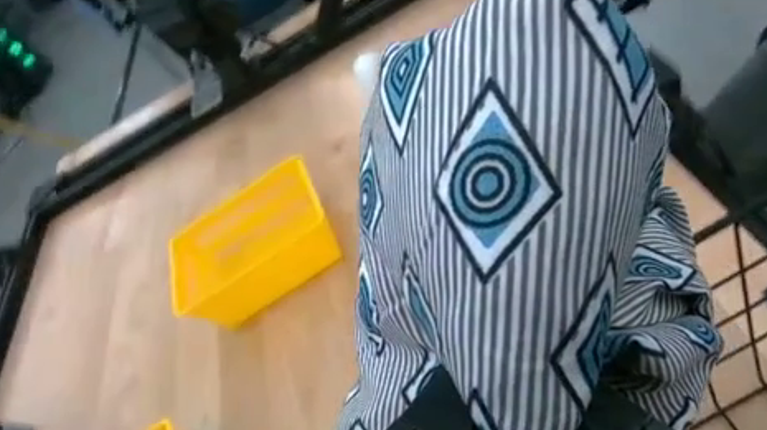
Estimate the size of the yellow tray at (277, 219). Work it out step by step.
Actual span ~ 16.1 cm
Edge pixels: (172, 302), (319, 205)
Apparent span = sqrt((319 - 172)**2 + (302 - 205)**2) = 176 px
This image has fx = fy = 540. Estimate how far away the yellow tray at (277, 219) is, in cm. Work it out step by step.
Distance from the camera = focal length * actual span / apparent span = 540 * 16.1 / 176 = 49.4 cm
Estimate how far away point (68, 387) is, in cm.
52.1
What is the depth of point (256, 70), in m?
0.740
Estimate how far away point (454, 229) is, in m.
0.079
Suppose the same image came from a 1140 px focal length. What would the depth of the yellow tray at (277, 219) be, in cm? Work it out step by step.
Distance from the camera = focal length * actual span / apparent span = 1140 * 16.1 / 176 = 104.3 cm
